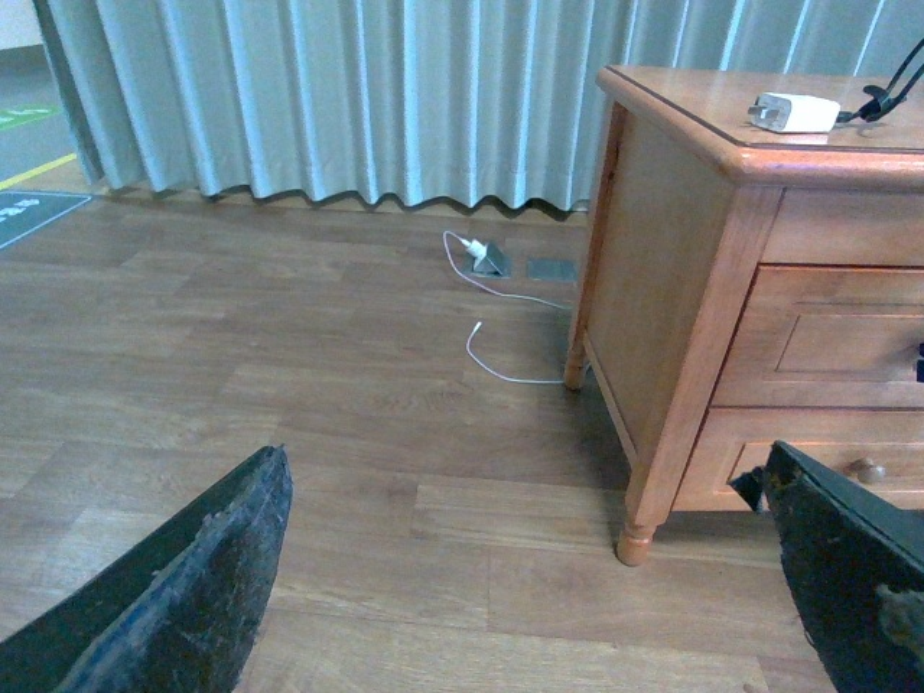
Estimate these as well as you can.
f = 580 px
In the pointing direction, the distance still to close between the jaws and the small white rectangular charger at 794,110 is 15 inches.
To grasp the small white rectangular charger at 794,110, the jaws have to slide right.
